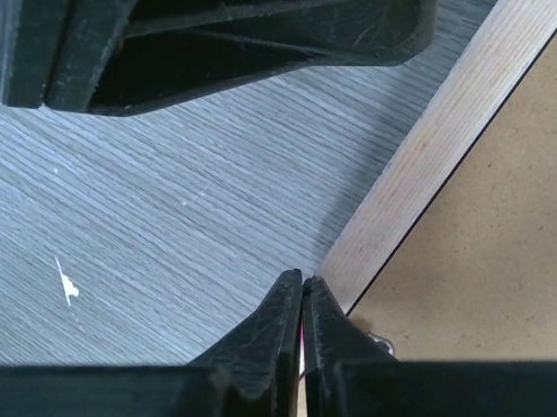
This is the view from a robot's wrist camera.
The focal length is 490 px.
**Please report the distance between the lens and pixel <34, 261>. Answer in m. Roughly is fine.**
0.23 meters

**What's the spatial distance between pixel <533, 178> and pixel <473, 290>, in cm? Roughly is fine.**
3 centimeters

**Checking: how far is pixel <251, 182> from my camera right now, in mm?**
174 millimeters

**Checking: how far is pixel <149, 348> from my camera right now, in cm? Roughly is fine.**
21 centimeters

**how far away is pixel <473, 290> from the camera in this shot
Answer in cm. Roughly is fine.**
13 centimeters

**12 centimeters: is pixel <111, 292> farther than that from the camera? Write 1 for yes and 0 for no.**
1

